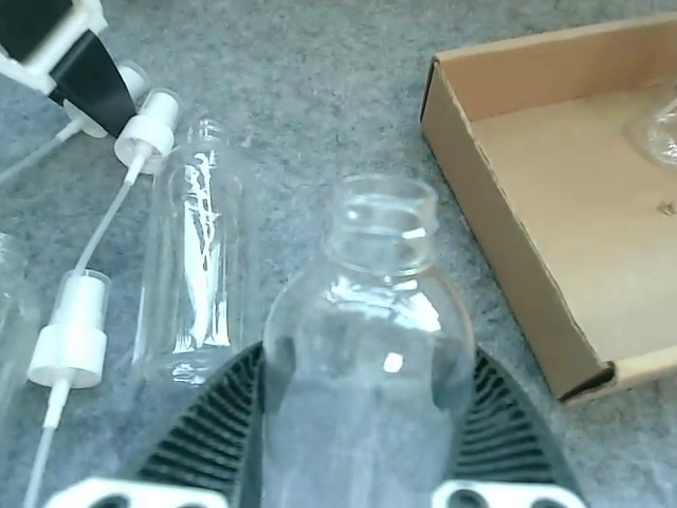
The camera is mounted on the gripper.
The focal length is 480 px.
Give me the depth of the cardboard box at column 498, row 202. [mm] About 182 millimeters.
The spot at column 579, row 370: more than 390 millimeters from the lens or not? no
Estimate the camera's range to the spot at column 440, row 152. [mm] I'd say 225 millimeters.
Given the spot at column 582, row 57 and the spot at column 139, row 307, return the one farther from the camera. Looks like the spot at column 582, row 57.
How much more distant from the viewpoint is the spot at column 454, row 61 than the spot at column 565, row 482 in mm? 133 millimeters behind.
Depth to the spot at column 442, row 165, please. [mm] Its depth is about 227 millimeters.
